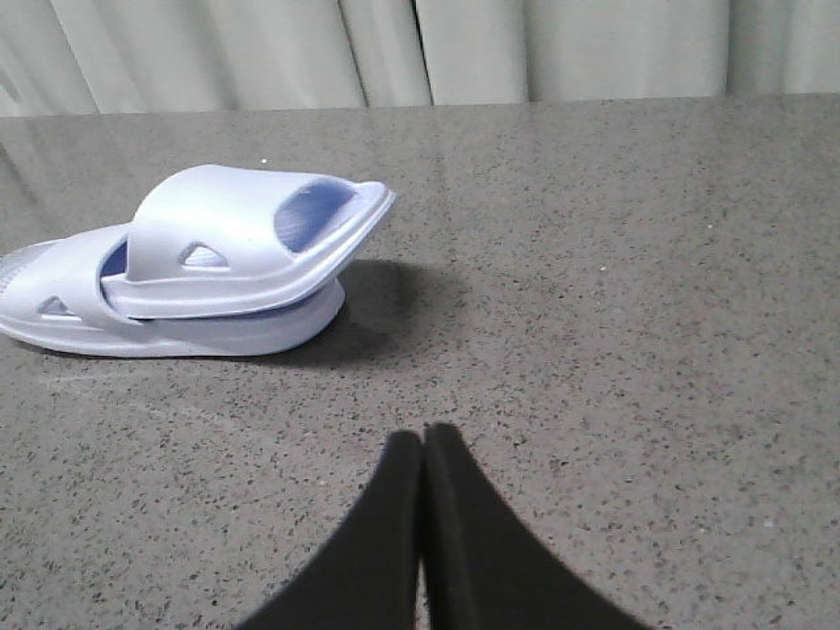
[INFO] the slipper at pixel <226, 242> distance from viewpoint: 31.5 cm
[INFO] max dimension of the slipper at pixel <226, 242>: 12.3 cm
